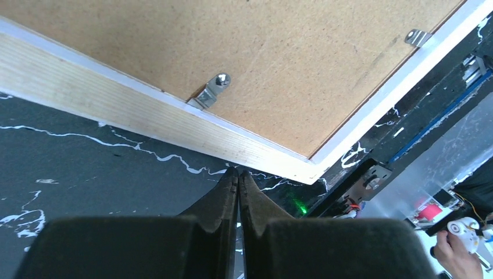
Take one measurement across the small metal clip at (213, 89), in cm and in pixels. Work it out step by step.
Real size ~ 1.8 cm
Opposite edges: (196, 107), (228, 75)
Size in pixels = sqrt((228 - 196)**2 + (107 - 75)**2) = 45 px
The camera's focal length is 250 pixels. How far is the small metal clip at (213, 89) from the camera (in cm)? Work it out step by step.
Distance = focal length * real size / size in pixels = 250 * 1.8 / 45 = 10.0 cm
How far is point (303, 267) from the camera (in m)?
0.03
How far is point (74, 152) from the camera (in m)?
0.10
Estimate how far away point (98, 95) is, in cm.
8.1
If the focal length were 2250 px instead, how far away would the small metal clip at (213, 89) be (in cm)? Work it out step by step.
Distance = focal length * real size / size in pixels = 2250 * 1.8 / 45 = 90.0 cm
